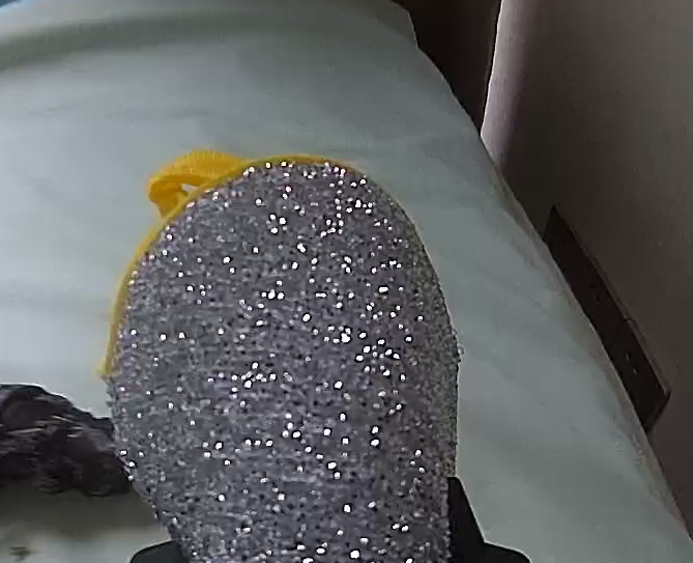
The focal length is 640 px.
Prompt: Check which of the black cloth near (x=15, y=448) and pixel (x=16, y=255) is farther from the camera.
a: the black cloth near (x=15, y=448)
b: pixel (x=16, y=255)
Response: b: pixel (x=16, y=255)

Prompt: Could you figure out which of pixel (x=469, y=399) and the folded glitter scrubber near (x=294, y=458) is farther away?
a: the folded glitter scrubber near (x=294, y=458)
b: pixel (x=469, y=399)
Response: b: pixel (x=469, y=399)

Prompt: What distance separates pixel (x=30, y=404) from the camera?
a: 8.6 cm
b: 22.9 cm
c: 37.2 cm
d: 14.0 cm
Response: b: 22.9 cm

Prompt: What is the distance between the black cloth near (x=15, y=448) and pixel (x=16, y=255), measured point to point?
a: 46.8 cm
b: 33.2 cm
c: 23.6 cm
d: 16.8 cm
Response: d: 16.8 cm

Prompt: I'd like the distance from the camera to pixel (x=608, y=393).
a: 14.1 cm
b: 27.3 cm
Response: b: 27.3 cm

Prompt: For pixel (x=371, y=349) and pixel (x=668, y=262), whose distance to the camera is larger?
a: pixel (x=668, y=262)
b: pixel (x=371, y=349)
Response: a: pixel (x=668, y=262)

